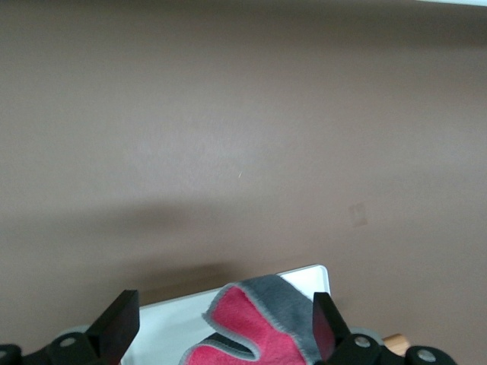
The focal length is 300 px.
Is the closest approach of the TCP's axis to the white tray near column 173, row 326 within 0.05 meters? Format: JSON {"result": false}
Would you say the end effector should go up or down, in its camera view, to point directly at the cloth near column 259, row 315? Format: JSON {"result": "down"}
Work out how far left or right the cloth is from the claw. (in m) Format: JSON Positive means right. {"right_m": 0.020}
